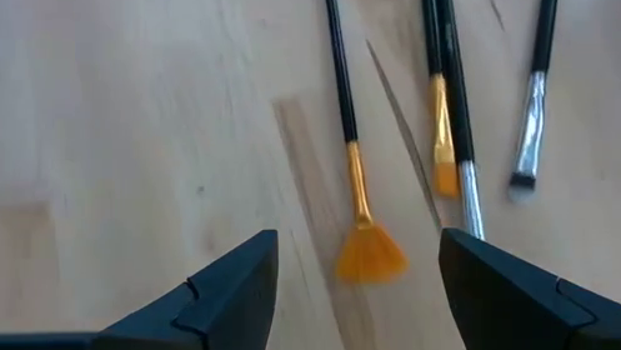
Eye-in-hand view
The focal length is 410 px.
The photo places point (303,150) at a depth of 15.3 cm.
The distance between the lens and point (289,303) is 13.8 cm.
Measured from the camera, point (100,320) is 13.9 cm away.
The nearer to the camera, of point (45,315) and point (161,60), is point (45,315).
